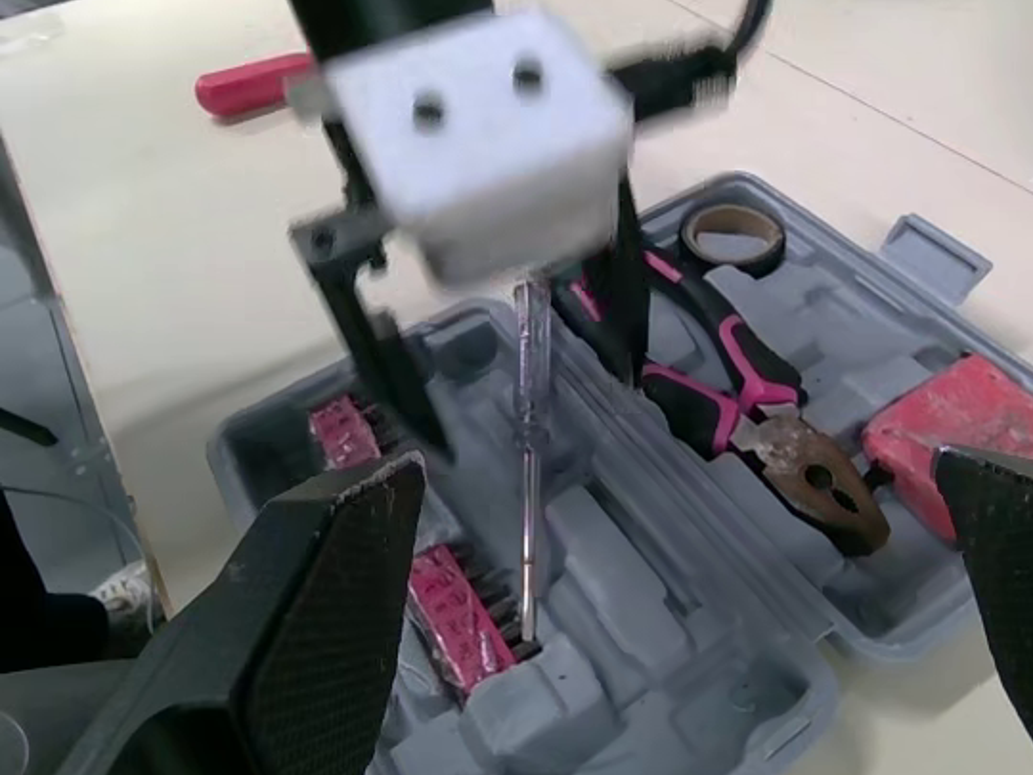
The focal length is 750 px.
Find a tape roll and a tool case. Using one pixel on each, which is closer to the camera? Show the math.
Tape roll: at (737, 236), depth: about 32.0 cm
Tool case: at (678, 686), depth: about 20.6 cm
Compare the depths: 20.6 < 32.0
Closer: tool case
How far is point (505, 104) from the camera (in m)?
0.135
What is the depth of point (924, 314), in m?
0.271
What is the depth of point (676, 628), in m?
0.215
